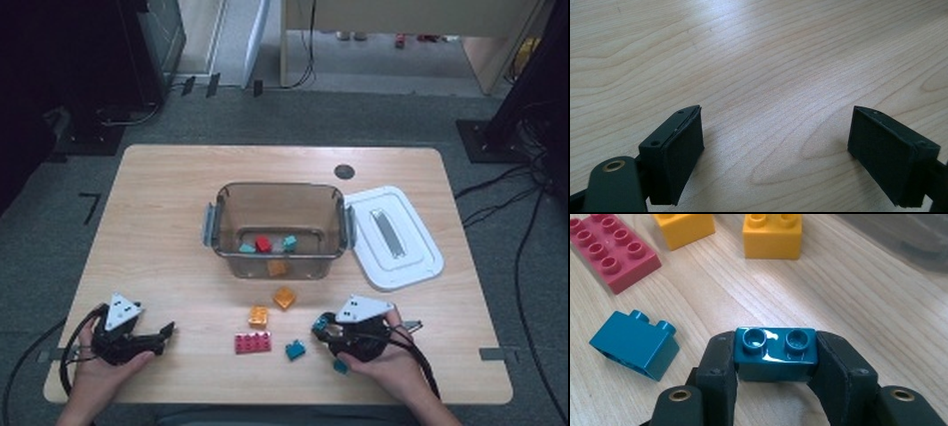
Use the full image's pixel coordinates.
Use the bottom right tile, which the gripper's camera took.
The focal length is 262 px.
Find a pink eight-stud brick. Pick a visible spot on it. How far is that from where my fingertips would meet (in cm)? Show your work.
Where the fingertips would meet: pixel (774, 352), depth ≈ 11.2 cm
Pink eight-stud brick: pixel (611, 247), depth ≈ 15.1 cm
Ahead = object depth - fingertip depth = 15.1 - 11.2 = 3.9 cm
Right of the fingertips ≈ -9.2 cm
Down from the fingertips ≈ -5.8 cm
Distance = √(ahead² + right² + down²) = √(3.9² + (-9.2)² + (-5.8)²) = 11.6 cm
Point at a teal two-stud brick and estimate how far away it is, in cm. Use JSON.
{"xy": [774, 352], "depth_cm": 8.9}
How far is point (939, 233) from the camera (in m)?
0.152
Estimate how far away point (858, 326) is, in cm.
12.7
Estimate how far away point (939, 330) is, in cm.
12.4
